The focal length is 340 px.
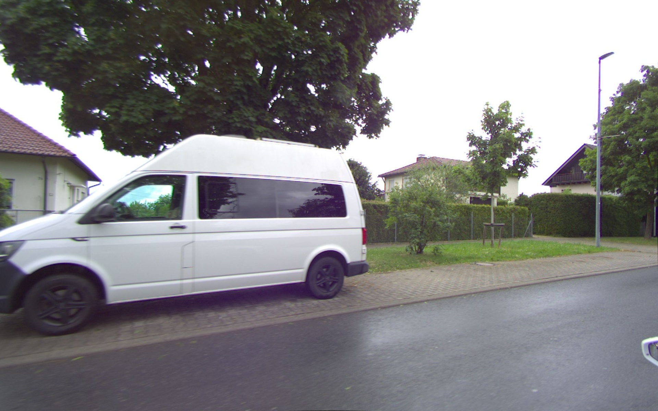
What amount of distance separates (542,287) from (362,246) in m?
3.89

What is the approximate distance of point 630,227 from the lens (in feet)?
91.2

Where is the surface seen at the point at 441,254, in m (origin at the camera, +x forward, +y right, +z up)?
(10.44, 3.42, -1.39)

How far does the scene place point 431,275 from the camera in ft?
24.6

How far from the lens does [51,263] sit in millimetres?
3951

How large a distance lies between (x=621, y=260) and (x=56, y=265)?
46.6ft

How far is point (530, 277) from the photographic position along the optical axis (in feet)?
24.8

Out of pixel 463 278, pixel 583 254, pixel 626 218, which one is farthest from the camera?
pixel 626 218

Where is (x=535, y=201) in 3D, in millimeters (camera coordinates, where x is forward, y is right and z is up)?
(24578, 14848, 416)

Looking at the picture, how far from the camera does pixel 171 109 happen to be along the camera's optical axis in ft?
19.6

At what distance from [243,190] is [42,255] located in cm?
236

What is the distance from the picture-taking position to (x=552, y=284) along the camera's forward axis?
23.4ft

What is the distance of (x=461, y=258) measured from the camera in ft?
33.9

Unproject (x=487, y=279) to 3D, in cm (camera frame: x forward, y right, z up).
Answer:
(724, 335, -148)

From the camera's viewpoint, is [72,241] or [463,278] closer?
[72,241]

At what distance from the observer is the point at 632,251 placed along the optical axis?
1332 cm

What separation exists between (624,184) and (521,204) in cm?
677

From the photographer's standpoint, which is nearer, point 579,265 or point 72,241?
point 72,241

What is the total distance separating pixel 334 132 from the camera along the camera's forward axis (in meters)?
8.19

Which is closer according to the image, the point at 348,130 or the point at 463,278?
the point at 463,278

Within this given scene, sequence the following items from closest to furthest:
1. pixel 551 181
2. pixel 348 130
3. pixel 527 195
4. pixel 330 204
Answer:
1. pixel 330 204
2. pixel 348 130
3. pixel 527 195
4. pixel 551 181

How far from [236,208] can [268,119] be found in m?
2.56

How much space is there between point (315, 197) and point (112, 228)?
2713 millimetres
